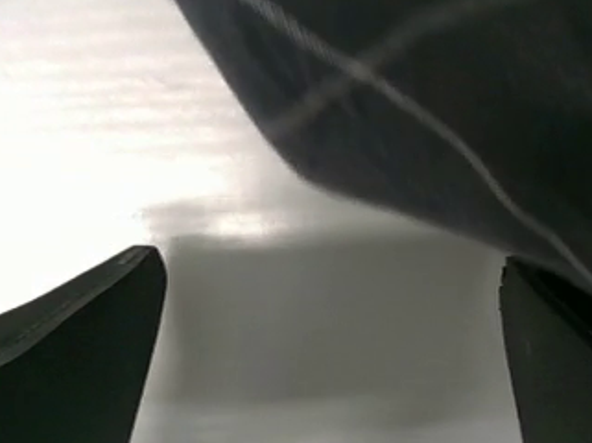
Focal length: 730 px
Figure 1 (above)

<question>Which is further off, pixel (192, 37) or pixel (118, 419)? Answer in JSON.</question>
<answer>{"result": "pixel (192, 37)"}</answer>
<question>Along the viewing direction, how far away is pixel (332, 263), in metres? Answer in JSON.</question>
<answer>{"result_m": 0.159}</answer>
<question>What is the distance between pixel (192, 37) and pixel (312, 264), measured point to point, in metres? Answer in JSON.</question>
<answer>{"result_m": 0.057}</answer>
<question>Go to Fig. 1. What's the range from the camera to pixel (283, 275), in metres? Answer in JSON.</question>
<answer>{"result_m": 0.160}</answer>
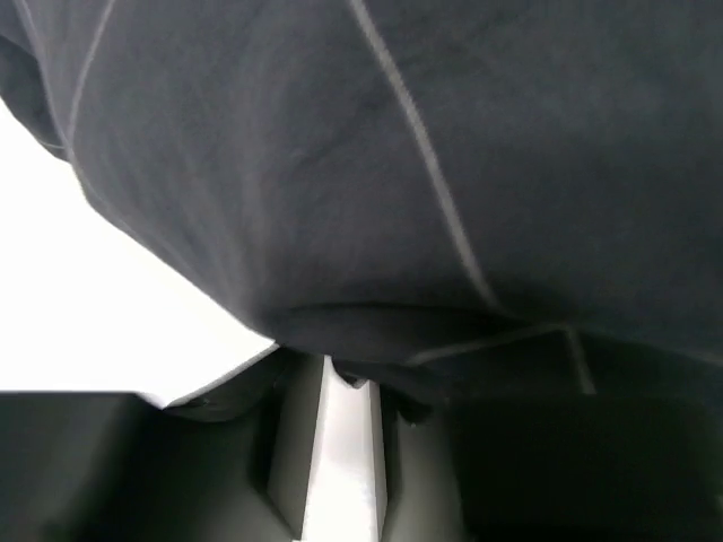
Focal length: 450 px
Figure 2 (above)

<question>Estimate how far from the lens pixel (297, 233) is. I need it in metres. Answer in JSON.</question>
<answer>{"result_m": 0.079}</answer>
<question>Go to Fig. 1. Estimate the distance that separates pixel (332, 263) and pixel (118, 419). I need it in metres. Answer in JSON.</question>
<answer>{"result_m": 0.055}</answer>
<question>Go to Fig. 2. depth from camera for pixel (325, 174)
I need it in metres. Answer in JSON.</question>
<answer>{"result_m": 0.075}</answer>
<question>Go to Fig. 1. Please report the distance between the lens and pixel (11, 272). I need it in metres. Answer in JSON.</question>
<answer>{"result_m": 0.164}</answer>
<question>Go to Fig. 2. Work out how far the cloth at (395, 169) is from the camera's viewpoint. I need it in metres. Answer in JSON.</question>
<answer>{"result_m": 0.071}</answer>
